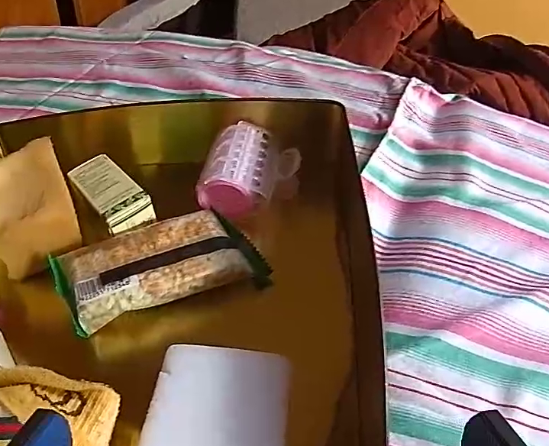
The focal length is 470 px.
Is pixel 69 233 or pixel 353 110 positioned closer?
pixel 69 233

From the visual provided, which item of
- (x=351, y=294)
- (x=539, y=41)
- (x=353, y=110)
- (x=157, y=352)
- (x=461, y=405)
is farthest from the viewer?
(x=539, y=41)

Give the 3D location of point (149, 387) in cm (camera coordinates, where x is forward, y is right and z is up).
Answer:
(21.2, -6.1, -7.9)

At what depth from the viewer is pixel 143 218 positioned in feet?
0.895

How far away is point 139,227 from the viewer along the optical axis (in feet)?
0.892

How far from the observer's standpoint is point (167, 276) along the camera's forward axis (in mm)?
236

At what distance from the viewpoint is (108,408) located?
6.61 inches

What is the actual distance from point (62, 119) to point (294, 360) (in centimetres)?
24.3

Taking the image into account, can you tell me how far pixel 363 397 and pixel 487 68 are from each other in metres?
0.485

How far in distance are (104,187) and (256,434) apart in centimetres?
18.3

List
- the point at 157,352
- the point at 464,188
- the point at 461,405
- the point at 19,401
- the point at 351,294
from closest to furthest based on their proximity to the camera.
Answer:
1. the point at 19,401
2. the point at 461,405
3. the point at 157,352
4. the point at 351,294
5. the point at 464,188

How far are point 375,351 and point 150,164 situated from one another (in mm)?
237

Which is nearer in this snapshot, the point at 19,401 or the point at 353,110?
the point at 19,401

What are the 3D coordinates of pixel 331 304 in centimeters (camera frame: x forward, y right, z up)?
(24.8, 3.1, -4.3)

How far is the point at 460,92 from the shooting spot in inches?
19.52

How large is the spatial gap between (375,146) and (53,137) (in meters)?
0.248

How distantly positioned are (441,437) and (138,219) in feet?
0.665

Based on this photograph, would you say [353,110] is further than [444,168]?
Yes

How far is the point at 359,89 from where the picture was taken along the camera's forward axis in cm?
43.2

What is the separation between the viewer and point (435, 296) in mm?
248

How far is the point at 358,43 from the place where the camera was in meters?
0.557

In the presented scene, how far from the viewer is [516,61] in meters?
0.502

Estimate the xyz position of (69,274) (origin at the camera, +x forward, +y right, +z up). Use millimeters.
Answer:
(234, -110, -26)
